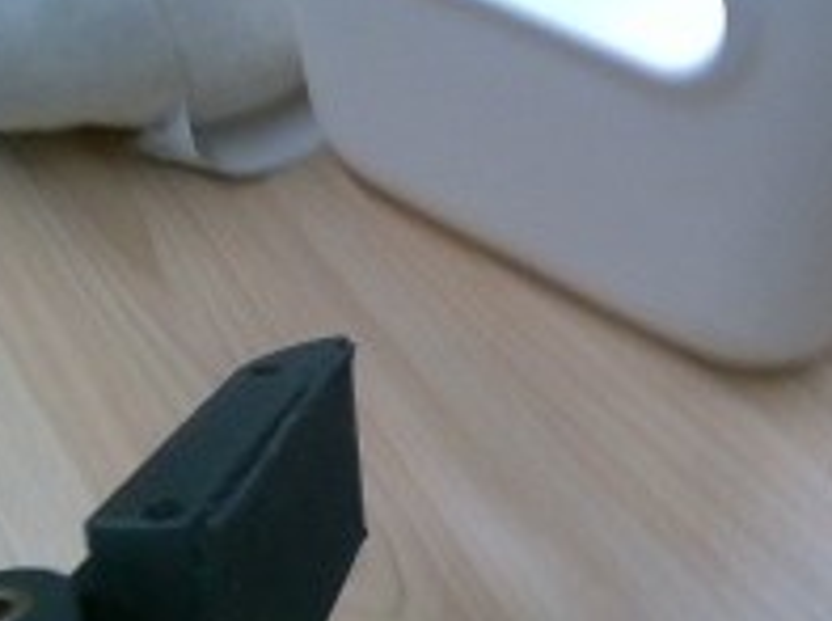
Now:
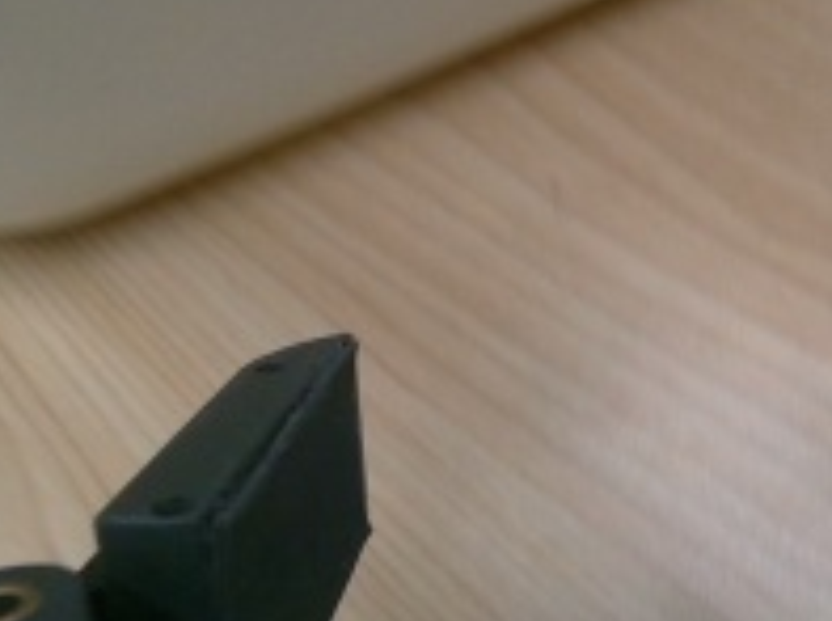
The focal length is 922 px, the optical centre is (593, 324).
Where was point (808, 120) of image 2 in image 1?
out of view
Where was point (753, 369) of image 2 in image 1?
out of view
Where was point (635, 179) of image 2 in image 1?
out of view
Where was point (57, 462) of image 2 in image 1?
out of view
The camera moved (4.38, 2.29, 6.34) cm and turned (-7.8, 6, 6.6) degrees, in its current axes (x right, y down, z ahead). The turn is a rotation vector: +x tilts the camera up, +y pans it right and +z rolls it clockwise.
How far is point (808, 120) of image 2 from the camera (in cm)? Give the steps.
Match in image 1: out of view, so can't triangulate
Estimated depth ~ 18.6 cm
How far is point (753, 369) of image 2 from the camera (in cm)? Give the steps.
Match in image 1: out of view, so can't triangulate
Estimated depth ~ 15.5 cm
